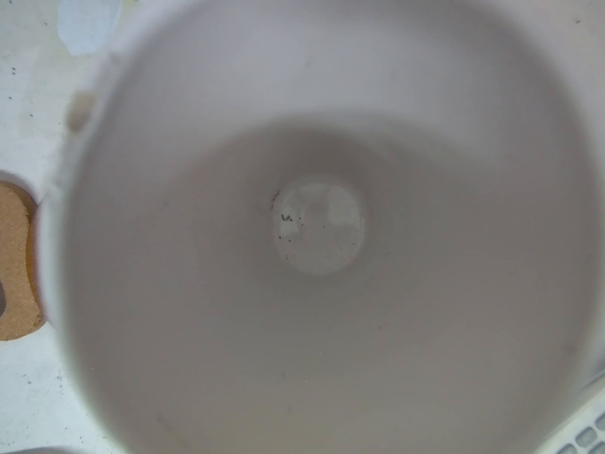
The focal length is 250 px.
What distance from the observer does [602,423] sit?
0.131m

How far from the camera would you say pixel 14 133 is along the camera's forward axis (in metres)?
0.161

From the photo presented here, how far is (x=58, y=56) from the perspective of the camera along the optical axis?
157mm

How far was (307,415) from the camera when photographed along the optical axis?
0.219 feet

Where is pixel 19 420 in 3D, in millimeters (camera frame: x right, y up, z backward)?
(-186, -119, -168)

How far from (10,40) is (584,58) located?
324mm

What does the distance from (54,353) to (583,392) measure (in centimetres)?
32.2

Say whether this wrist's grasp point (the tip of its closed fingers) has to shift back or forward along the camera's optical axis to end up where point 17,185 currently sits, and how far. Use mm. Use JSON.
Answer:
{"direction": "forward", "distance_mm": 70}

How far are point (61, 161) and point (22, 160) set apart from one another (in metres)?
0.024

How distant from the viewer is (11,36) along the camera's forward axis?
15.8 centimetres

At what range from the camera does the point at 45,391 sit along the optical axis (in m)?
0.166

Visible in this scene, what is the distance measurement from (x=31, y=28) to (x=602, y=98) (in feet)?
1.065

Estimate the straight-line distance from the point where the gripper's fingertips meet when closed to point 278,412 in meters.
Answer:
0.039

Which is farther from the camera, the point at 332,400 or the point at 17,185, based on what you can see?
the point at 17,185

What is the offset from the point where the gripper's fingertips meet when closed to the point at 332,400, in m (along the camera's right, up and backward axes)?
(0.005, 0.013, 0.027)

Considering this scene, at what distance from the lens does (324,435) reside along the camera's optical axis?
0.060 meters

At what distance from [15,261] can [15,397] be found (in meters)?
0.087

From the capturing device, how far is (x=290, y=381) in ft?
0.205

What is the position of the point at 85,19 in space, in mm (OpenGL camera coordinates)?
(-122, 110, -156)

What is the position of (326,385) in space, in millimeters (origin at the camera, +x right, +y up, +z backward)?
(6, -38, -63)

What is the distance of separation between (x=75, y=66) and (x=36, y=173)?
6.3 cm

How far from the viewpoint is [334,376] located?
0.064m
